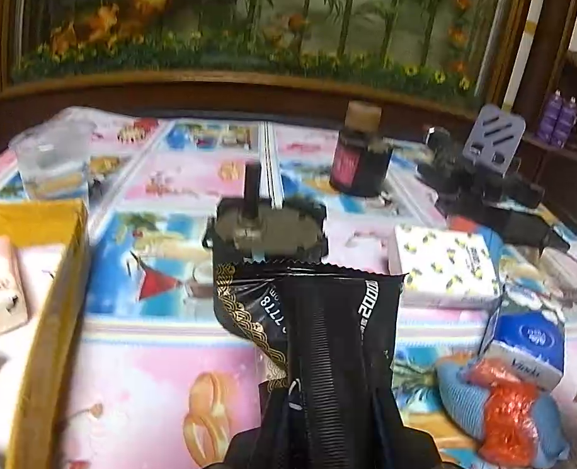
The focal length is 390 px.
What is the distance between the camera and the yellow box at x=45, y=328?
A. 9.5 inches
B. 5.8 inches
B.
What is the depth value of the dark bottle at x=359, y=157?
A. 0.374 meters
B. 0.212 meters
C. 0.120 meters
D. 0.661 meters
A.
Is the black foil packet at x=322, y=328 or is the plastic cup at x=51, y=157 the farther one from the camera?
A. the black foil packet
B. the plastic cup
B.
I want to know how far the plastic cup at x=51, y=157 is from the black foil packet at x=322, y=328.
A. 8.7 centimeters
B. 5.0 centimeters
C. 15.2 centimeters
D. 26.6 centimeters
D.
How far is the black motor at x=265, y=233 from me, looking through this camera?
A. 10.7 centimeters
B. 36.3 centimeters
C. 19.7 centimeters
C.
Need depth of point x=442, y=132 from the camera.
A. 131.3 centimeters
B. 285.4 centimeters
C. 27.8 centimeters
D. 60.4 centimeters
D.
